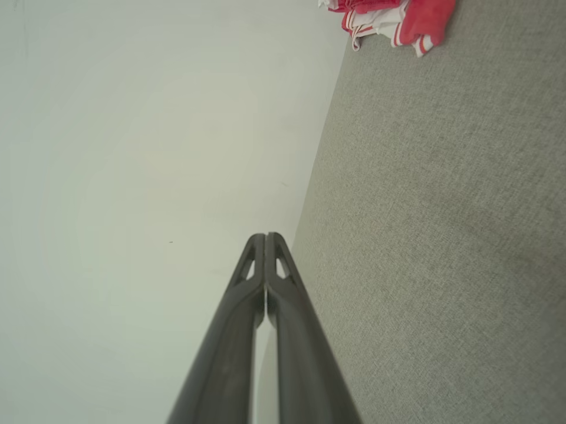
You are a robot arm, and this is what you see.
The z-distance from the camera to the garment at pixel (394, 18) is 230mm.
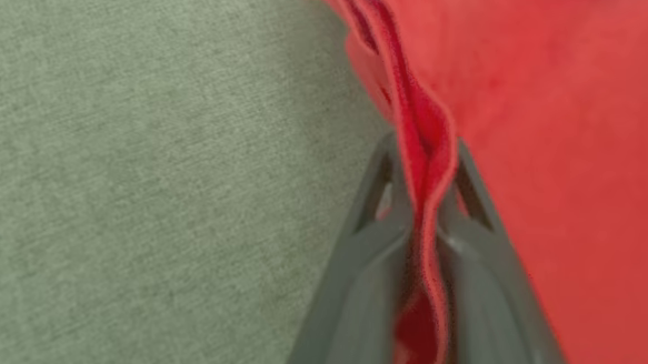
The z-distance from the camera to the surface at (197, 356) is 150mm.
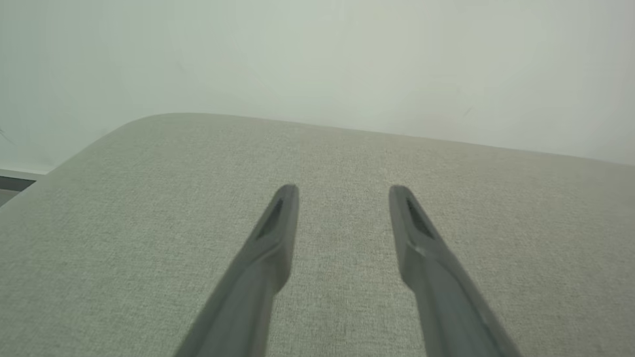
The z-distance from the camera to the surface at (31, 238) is 260mm.
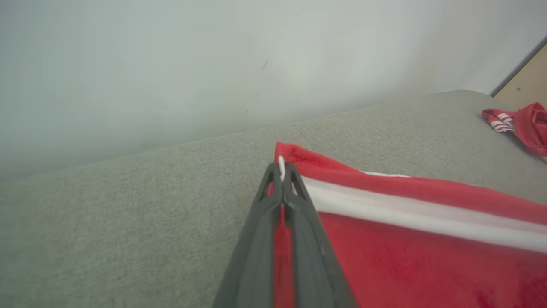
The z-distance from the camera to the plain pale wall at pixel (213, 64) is 278mm.
